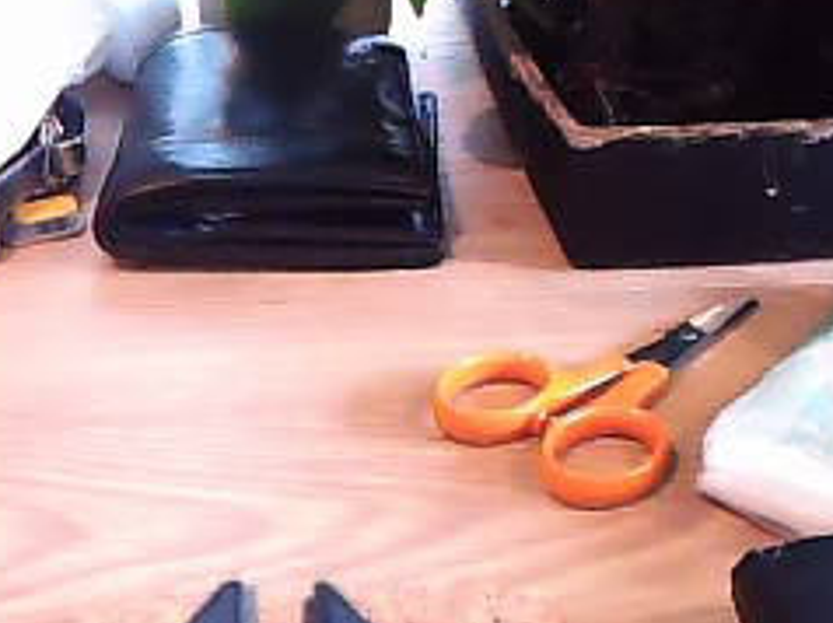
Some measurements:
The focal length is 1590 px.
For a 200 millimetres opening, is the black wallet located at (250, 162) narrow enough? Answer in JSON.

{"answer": true}

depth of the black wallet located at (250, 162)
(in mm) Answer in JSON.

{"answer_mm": 426}

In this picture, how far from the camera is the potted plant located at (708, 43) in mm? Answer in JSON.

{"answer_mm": 465}

